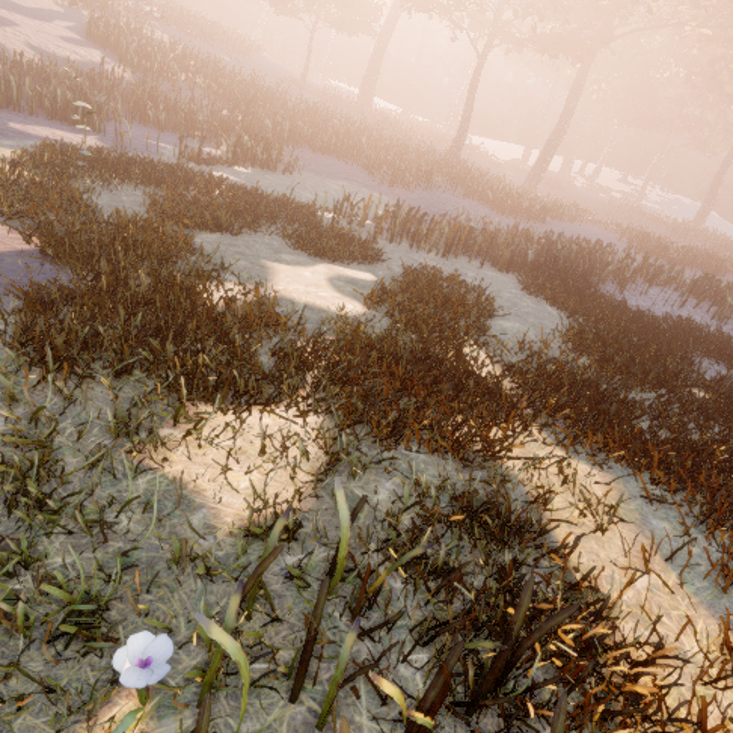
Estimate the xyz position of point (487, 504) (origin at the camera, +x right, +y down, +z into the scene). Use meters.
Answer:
(1.19, 1.34, 4.65)

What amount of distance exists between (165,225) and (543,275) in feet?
38.1

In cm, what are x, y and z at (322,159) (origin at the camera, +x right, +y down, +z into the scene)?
(-236, -1124, 2631)

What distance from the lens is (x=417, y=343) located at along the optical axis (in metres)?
8.00

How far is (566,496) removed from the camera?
5539 millimetres

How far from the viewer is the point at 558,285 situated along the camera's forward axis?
1472cm

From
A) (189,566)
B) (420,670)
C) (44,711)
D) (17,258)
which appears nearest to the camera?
(44,711)

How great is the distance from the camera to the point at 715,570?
16.5 ft

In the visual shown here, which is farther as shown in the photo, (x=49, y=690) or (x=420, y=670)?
(x=420, y=670)

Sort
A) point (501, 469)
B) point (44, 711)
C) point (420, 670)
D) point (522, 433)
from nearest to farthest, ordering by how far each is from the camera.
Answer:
point (44, 711) → point (420, 670) → point (501, 469) → point (522, 433)

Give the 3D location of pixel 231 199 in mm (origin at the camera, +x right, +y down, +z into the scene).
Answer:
(-3459, -4301, 12609)

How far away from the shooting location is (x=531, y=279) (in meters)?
14.6

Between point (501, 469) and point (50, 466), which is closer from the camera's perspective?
point (50, 466)

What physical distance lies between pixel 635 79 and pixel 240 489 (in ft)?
222

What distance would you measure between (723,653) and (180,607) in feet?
13.9

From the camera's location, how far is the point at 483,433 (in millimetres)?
5983

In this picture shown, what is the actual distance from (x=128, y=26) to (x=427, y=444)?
3681 cm

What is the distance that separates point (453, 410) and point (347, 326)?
2.33 meters

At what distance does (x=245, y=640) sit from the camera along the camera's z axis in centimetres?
323

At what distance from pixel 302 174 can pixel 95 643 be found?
73.6ft

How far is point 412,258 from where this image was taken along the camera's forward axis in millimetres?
13526

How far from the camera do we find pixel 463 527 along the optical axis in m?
4.69

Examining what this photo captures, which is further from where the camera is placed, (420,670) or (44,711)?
(420,670)
